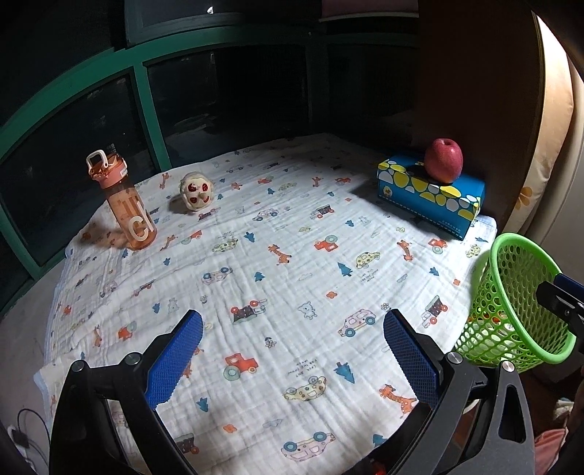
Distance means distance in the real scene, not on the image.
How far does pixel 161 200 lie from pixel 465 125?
31.92 inches

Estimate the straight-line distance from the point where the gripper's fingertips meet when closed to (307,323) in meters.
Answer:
0.167

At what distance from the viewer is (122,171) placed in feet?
1.057

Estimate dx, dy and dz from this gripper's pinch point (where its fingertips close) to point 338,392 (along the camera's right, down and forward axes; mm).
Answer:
(52, 125, 79)

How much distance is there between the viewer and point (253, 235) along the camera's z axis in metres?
0.421

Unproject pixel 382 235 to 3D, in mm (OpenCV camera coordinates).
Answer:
(167, -25, 389)

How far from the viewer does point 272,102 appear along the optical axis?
0.672 metres

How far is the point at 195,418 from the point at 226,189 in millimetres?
518

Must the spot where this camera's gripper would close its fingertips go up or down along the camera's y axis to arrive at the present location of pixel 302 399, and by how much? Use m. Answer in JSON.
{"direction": "down", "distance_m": 0.133}

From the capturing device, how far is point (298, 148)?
72.0cm

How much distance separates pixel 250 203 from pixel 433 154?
1.314ft

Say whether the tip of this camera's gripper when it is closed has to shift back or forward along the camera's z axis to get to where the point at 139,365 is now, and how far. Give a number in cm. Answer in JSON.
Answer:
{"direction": "back", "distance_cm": 7.0}

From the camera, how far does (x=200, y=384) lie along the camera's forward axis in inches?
8.88

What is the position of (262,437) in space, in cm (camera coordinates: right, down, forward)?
(-3.1, 20.4, 17.8)

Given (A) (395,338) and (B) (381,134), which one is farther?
(B) (381,134)

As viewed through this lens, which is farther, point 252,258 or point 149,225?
point 149,225

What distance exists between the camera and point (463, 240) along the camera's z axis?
350 mm

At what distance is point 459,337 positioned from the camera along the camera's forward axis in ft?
0.747

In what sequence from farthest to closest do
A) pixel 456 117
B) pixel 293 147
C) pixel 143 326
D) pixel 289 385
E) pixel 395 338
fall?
pixel 293 147 > pixel 456 117 > pixel 143 326 > pixel 289 385 > pixel 395 338

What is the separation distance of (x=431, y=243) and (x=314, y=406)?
1.086 ft

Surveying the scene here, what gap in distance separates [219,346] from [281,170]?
1.637 feet

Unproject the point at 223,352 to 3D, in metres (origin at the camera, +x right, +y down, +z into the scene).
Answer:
(-0.087, 0.134, 0.259)

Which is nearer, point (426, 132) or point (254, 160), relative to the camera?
point (426, 132)

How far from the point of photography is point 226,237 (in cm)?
42.2

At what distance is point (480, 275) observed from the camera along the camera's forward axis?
11.05 inches

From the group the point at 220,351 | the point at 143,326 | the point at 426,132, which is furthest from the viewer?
the point at 426,132

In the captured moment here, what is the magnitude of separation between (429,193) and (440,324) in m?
0.243
